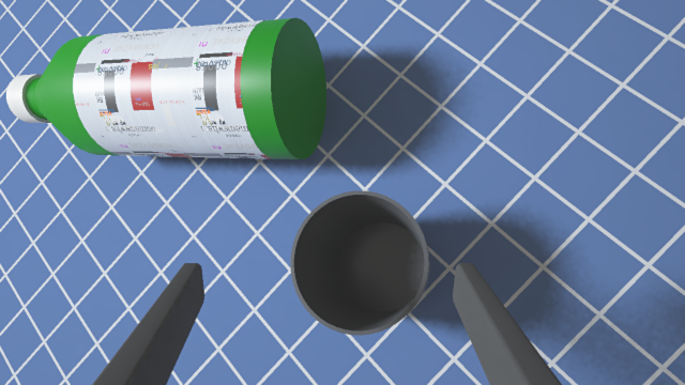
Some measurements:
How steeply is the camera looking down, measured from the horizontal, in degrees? 69°
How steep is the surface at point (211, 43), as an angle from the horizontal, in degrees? 18°
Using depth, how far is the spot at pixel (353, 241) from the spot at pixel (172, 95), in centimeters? 11.3 cm
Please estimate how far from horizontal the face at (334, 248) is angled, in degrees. 82°
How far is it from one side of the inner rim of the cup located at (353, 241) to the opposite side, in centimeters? 5.5 cm
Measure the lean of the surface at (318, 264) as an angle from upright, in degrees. 7°
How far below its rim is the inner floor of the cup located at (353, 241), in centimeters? 4.6 cm
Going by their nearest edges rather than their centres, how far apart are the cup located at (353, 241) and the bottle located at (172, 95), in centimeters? 3.6 cm
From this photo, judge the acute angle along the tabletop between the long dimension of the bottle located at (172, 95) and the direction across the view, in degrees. 6°
